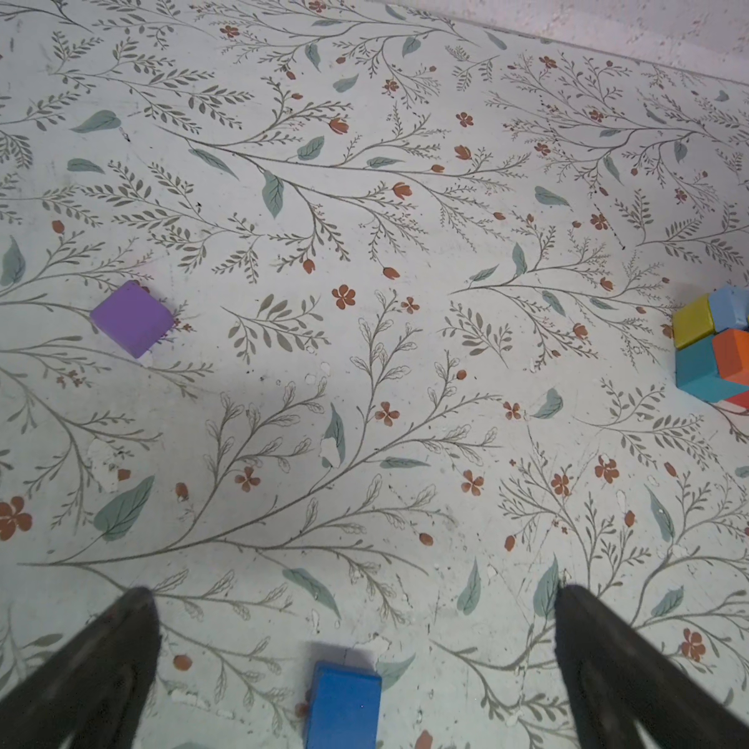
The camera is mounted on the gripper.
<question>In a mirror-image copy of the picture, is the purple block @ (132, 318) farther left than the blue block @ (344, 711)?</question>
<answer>no</answer>
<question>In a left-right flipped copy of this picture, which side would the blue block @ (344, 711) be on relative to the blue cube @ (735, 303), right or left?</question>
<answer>right</answer>
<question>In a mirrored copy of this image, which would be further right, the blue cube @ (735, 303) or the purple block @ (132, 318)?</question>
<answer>the purple block</answer>
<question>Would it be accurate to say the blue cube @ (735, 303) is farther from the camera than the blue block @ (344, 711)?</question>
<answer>yes</answer>
